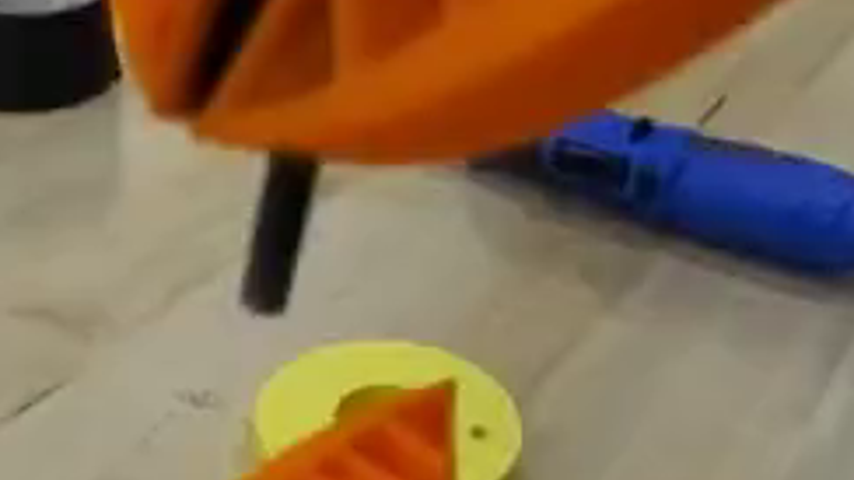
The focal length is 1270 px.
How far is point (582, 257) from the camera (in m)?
0.554
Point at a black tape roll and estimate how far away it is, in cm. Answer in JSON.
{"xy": [19, 1], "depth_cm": 59.2}
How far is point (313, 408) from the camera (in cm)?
42.5
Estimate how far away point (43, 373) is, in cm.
44.8
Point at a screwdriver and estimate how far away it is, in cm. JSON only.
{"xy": [764, 204], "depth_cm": 54.2}
